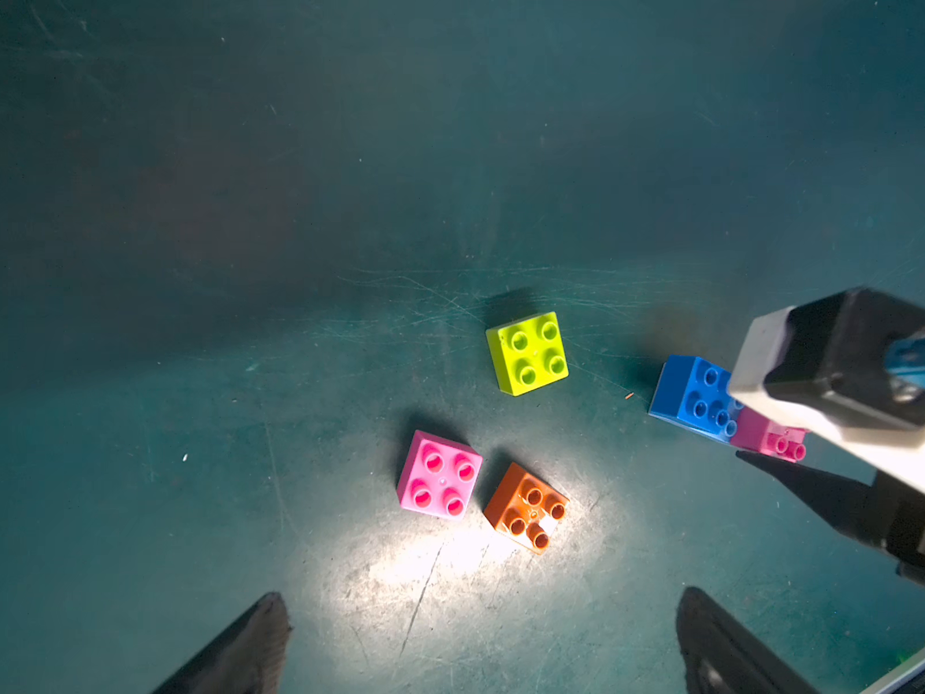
How far to the side of the end effector does the lime green brick at 527,352 lie?
right 2.1 centimetres

Identify whether the pink brick at 441,475 is left or right of the gripper in the image.
left

What lateral offset do the fingertips have to make up to be aligned with the orange brick at 525,507?
right 2.0 centimetres

